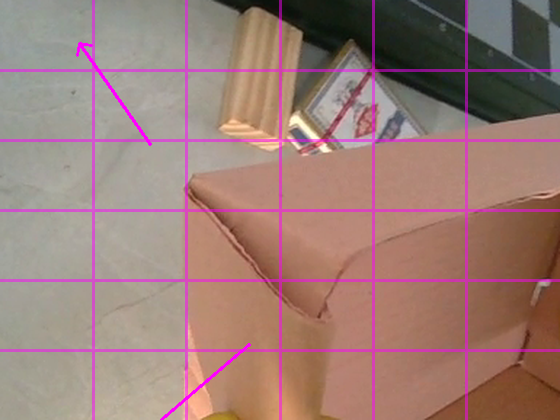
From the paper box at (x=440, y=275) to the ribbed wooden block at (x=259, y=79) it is 13.6 centimeters.
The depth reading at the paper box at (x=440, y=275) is 16.1 centimeters.
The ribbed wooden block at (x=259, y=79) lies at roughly 25.9 centimeters from the camera.
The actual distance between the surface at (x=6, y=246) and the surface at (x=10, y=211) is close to 1.3 centimeters.
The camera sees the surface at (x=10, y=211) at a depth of 20.3 centimeters.
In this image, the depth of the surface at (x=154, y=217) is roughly 23.4 centimeters.
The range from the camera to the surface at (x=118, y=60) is 23.8 centimeters.
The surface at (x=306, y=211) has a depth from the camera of 8.1 centimeters.
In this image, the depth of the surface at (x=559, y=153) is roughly 12.0 centimeters.
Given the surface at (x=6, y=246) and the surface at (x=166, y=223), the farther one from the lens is the surface at (x=166, y=223).
